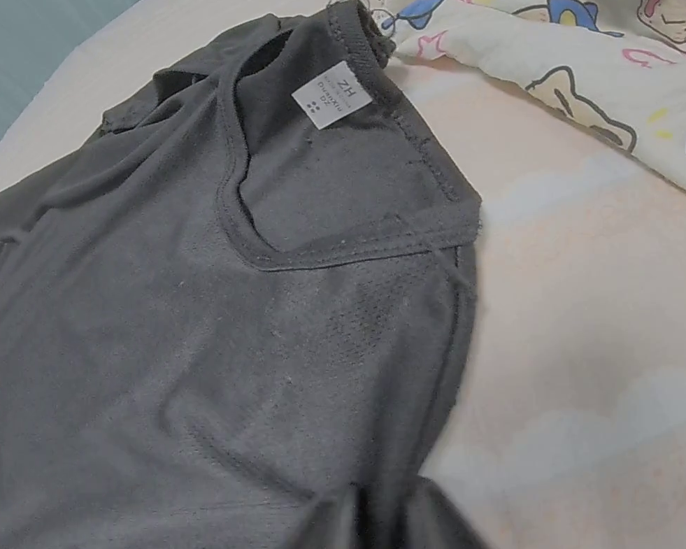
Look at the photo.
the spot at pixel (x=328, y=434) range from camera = 9.1 cm
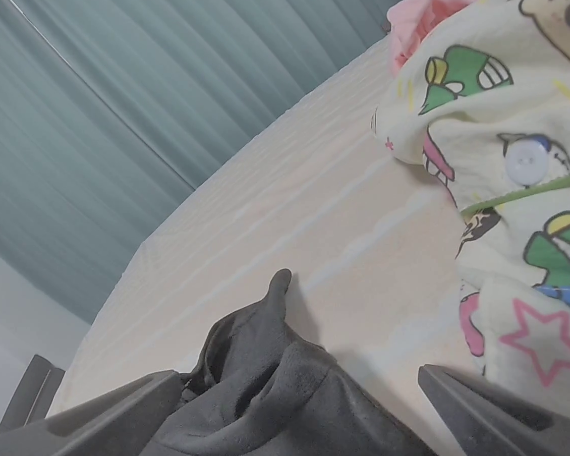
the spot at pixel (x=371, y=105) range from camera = 36.2 cm
